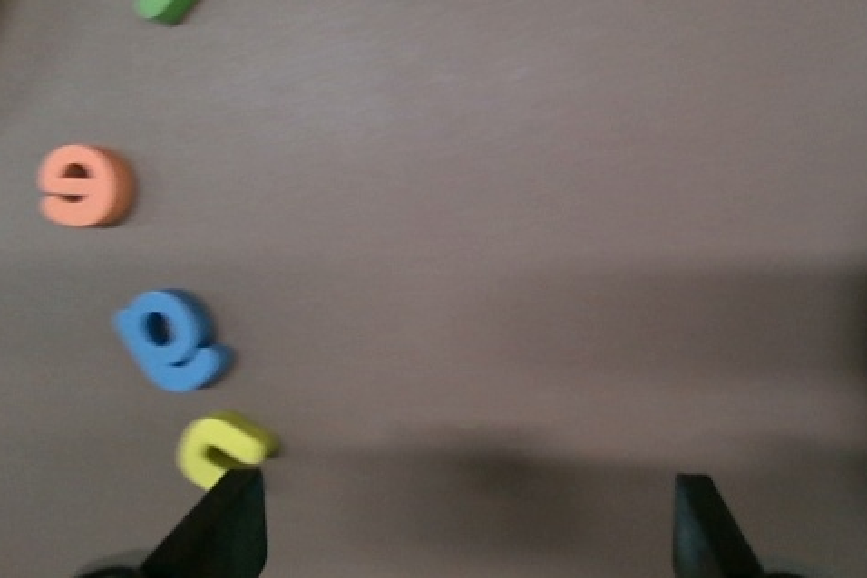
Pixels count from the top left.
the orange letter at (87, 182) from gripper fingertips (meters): 0.15
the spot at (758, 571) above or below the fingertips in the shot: below
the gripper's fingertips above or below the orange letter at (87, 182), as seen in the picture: below
